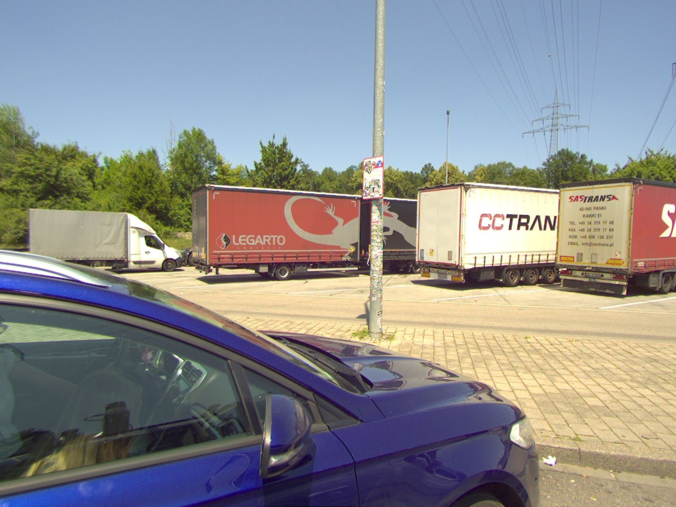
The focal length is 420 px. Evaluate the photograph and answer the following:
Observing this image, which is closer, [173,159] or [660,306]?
[660,306]

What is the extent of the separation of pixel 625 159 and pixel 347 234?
108 feet

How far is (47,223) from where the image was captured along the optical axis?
65.4 ft

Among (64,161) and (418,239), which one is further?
(64,161)

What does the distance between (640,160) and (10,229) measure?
52750mm

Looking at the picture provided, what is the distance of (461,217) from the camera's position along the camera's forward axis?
16052 mm

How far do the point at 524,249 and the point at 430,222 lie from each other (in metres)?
4.46

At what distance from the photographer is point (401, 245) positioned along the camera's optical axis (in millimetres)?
22568

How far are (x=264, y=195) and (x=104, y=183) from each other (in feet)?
104

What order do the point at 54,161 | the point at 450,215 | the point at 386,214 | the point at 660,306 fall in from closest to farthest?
1. the point at 660,306
2. the point at 450,215
3. the point at 386,214
4. the point at 54,161

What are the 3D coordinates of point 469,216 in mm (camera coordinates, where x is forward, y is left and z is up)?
(16285, -5062, 1368)

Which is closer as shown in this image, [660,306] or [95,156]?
[660,306]

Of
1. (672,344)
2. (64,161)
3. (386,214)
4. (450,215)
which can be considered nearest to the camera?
(672,344)

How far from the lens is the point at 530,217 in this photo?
1822cm

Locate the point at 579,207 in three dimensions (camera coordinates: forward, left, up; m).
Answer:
(15.95, -9.00, 1.67)

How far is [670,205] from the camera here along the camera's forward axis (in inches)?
641

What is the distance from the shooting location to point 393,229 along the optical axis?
73.6 ft

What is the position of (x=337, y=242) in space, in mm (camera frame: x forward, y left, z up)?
(20585, 54, 504)

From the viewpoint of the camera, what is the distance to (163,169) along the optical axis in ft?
149

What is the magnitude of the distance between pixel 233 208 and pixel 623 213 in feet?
47.4

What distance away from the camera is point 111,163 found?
4303 cm

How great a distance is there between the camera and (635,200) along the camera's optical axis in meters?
14.8

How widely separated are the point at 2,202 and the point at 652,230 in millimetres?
43695
